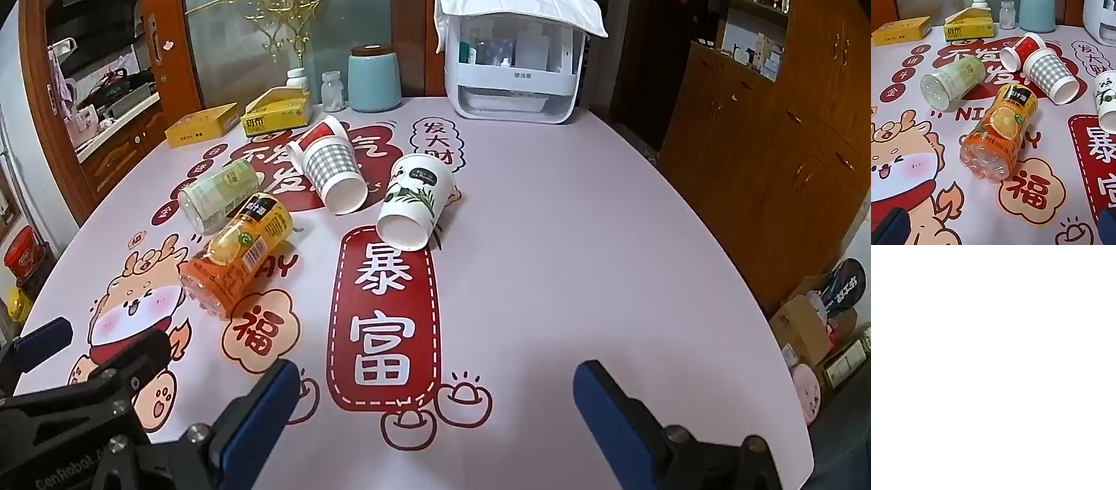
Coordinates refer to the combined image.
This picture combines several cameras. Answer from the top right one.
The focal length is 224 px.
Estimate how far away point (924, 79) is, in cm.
32.9
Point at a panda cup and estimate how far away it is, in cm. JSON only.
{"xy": [1112, 103], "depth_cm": 29.2}
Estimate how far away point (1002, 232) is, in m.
0.23
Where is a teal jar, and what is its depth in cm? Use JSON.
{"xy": [1038, 9], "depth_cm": 54.1}
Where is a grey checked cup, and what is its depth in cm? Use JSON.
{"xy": [1050, 75], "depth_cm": 34.0}
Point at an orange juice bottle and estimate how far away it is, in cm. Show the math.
Location: (999, 132)
Endpoints: (977, 122), (1023, 139)
Size in the image = sqrt((1023 - 977)^2 + (139 - 122)^2) = 49 px
True size ≈ 5.6 cm
Depth = focal length * true size / size in the image = 224 * 5.6 / 49 = 25.6 cm
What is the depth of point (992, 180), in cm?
26.8
